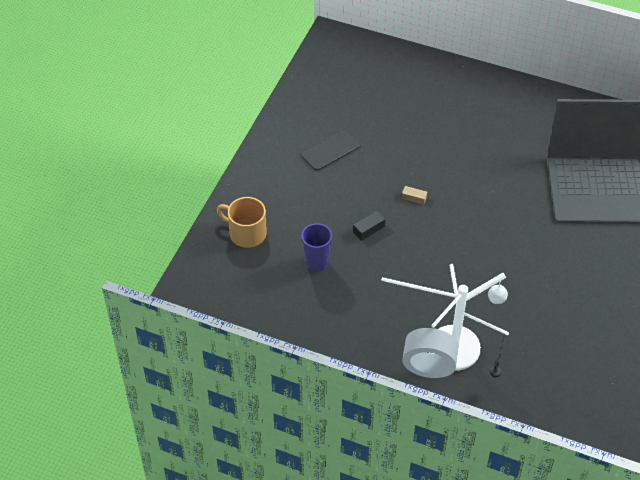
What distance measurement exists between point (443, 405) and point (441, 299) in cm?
46.5

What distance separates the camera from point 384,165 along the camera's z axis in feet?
10.331

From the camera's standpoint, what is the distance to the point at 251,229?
293.9 cm

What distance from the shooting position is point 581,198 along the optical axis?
3.068 meters

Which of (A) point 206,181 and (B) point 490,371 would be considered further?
(A) point 206,181

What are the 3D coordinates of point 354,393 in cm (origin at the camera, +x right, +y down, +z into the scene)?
(7.0, 31.2, 257.2)

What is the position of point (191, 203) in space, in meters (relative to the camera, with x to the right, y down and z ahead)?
(-0.413, -0.117, 4.070)

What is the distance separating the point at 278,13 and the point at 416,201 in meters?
1.759

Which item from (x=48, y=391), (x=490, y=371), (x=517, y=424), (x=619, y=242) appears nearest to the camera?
(x=517, y=424)

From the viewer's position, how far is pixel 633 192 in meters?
3.079

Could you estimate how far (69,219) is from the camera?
13.218 ft

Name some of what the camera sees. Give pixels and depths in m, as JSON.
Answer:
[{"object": "phone", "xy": [330, 150], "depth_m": 3.168}, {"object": "cup", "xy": [316, 246], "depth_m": 2.856}]

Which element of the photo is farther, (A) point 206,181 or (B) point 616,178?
(A) point 206,181

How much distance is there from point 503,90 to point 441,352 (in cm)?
104.3

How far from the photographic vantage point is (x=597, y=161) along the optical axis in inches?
123.64

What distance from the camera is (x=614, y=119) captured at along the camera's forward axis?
3055mm

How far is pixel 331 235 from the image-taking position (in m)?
2.876

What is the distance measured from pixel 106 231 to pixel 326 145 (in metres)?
1.093
